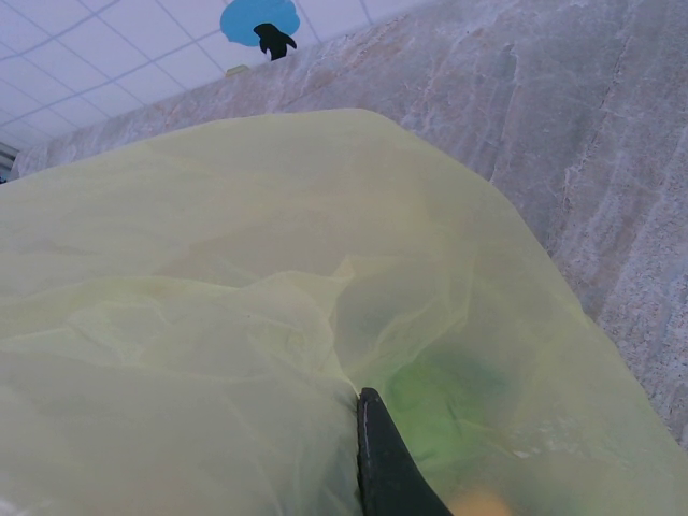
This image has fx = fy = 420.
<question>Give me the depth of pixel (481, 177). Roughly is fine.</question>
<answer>Depth: 29 cm.</answer>
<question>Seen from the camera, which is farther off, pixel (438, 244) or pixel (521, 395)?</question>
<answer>Pixel (438, 244) is farther.</answer>
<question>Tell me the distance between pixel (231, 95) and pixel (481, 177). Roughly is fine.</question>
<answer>30 cm</answer>
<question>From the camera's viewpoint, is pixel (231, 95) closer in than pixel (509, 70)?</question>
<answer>No</answer>
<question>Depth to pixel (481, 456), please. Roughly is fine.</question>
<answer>I'd say 22 cm.</answer>
